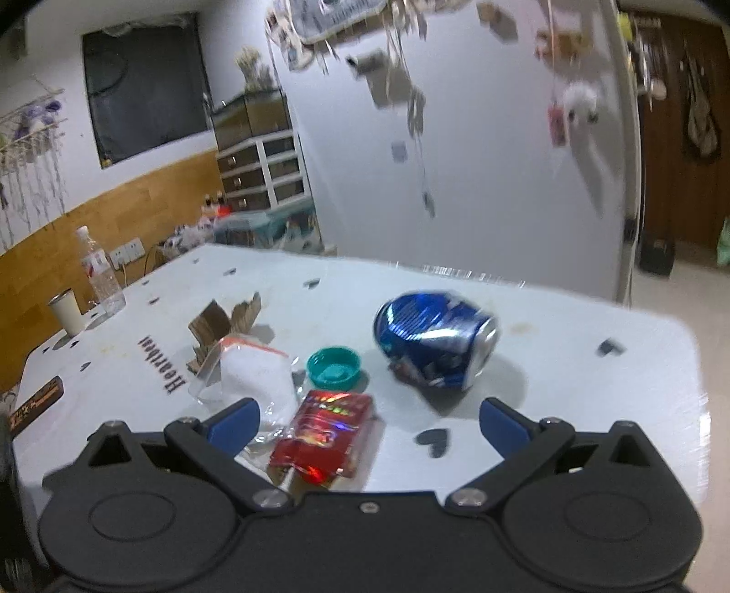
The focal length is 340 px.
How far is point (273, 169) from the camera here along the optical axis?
3.858 feet

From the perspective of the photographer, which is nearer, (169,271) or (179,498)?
(179,498)

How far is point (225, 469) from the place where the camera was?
0.066m

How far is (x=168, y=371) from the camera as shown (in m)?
0.391

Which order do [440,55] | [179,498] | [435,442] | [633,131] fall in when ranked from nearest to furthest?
1. [179,498]
2. [435,442]
3. [633,131]
4. [440,55]

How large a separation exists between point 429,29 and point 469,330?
3.004ft

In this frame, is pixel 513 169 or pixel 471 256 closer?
pixel 513 169

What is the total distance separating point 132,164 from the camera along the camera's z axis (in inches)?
45.98

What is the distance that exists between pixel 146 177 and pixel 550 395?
1.716m

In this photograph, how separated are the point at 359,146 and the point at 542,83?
0.649m

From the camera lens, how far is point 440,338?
0.254 m

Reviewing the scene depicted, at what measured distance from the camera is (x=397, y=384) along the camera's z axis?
0.299m

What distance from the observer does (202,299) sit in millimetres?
580

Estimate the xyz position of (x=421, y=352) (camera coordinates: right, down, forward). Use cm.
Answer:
(3.7, 2.8, 25.9)

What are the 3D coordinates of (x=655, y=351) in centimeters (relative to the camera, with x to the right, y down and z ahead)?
(27.1, 3.4, 24.2)

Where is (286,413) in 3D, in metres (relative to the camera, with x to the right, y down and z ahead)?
(-0.073, 0.081, 0.269)

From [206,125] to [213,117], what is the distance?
1.160 feet

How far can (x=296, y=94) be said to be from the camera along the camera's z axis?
1098mm

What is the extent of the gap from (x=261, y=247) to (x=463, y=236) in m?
0.738

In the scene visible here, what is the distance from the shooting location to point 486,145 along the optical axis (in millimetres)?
800

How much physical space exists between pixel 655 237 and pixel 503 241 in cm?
167.3

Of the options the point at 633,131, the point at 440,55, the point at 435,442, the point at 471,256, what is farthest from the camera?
the point at 471,256

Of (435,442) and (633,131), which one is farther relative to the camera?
(633,131)
